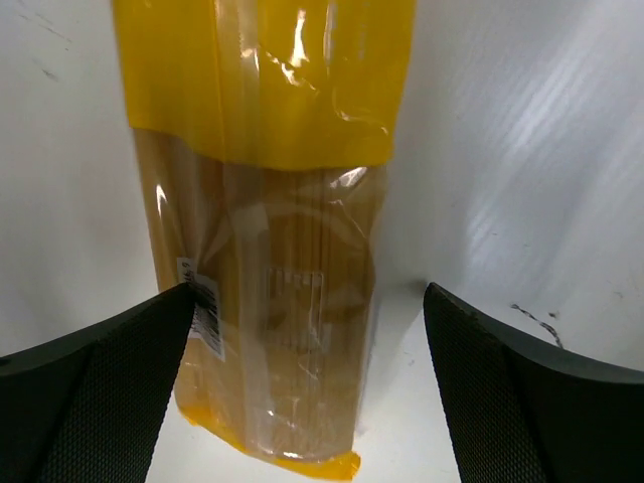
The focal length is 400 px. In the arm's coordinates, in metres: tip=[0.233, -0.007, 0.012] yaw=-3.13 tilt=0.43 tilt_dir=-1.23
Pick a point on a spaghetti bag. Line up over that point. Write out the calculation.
Spaghetti bag: pixel (263, 101)
Spot straight below the gripper: (305, 289)
Gap right in the image ≈ -0.006 m
Gap up in the image ≈ 0.070 m
Image right, in the arm's axes = (cos(yaw), sin(yaw)) = (cos(-3.13), sin(-3.13)) = (-1.000, -0.012)
Image up, in the arm's axes = (-sin(yaw), cos(yaw)) = (0.012, -1.000)
Move = gap right · image right + gap up · image up = -0.006 · (-1.000, -0.012) + 0.070 · (0.012, -1.000) = (0.007, -0.070) m
New position = tip + move = (0.233, -0.007) + (0.007, -0.070) = (0.240, -0.077) m
Length of the move = √(0.007² + (-0.070)²) = 0.070 m
Lined up before moving (within 0.02 m)? 0.070 ≥ 0.02, so no
